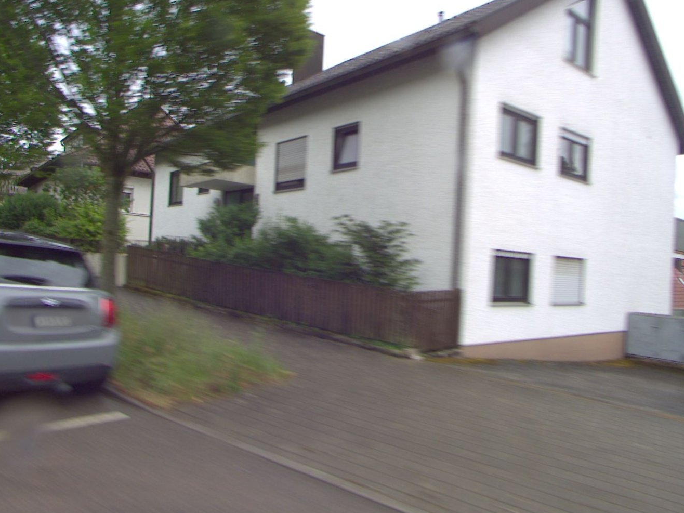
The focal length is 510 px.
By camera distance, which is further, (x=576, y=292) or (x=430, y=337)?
(x=576, y=292)

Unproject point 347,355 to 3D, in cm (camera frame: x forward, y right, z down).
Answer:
(799, 8, 149)

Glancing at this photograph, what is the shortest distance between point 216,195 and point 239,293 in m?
7.42

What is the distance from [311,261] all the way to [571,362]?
6.41 meters

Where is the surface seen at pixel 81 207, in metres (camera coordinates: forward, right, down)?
(14.34, -7.41, -1.33)

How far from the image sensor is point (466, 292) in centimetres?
918

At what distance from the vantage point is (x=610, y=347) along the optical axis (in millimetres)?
13042

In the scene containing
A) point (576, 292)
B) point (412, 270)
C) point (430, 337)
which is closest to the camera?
point (430, 337)

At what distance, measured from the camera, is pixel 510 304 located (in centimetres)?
1014

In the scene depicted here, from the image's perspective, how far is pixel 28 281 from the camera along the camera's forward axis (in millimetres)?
4116

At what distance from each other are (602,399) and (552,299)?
4283 mm

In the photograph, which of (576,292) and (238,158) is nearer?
(238,158)

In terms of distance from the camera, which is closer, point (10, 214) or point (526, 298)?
point (526, 298)

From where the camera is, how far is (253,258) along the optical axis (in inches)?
406

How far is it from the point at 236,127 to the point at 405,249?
3427 millimetres

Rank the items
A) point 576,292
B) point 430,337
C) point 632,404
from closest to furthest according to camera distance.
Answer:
point 632,404, point 430,337, point 576,292

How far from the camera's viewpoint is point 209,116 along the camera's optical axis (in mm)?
6244

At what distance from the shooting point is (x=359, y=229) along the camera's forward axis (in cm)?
967

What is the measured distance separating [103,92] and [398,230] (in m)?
6.21

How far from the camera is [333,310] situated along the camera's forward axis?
9.00 m

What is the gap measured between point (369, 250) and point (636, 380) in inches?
246

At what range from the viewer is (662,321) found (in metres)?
13.0

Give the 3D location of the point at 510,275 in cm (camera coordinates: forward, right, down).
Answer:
(1021, 331, 37)
